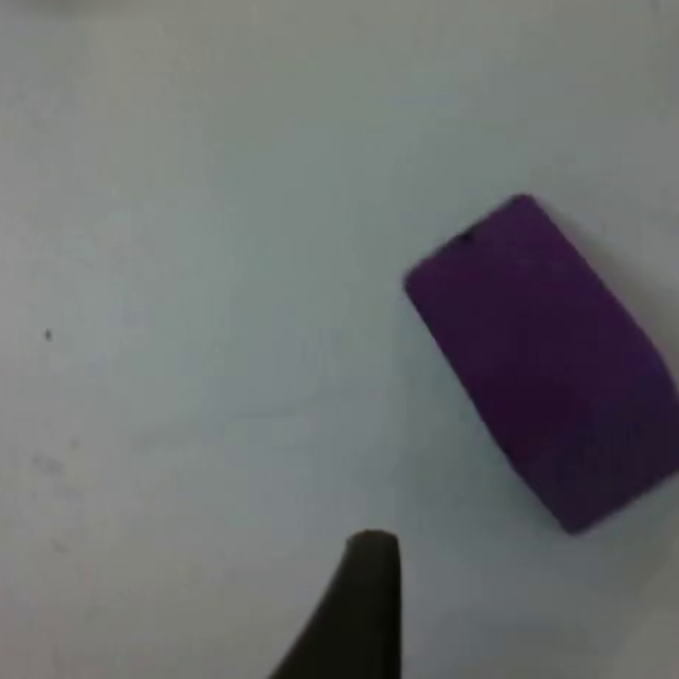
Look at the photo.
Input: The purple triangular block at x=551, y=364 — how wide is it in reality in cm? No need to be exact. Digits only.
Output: 3
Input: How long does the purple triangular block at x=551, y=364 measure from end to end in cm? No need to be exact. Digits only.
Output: 6
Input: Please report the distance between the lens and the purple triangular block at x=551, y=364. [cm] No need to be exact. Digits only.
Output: 14
